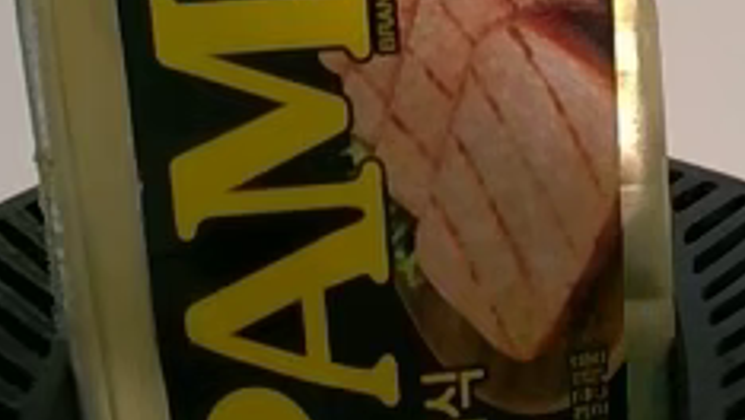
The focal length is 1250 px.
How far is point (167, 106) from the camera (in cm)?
9.3
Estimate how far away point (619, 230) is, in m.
0.097
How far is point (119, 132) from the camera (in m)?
0.093
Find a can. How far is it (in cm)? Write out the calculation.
Position in the image: (345, 58)
Edge pixels: (68, 335), (670, 254)
Size in the image = sqrt((670 - 68)^2 + (335 - 254)^2) = 607 px
True size: about 4.7 cm
Distance = focal length * true size / size in the image = 1250 * 4.7 / 607 = 9.7 cm
